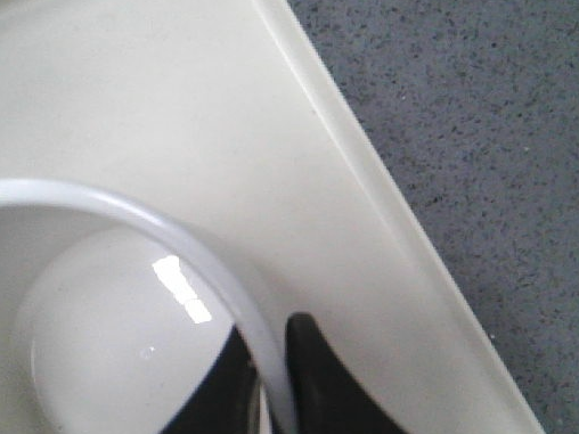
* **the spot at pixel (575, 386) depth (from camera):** 0.260 meters
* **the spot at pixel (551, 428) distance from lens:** 0.256 meters
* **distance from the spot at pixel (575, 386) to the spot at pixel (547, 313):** 0.034 meters
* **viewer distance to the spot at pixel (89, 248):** 0.170 meters
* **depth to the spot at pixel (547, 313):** 0.262 meters
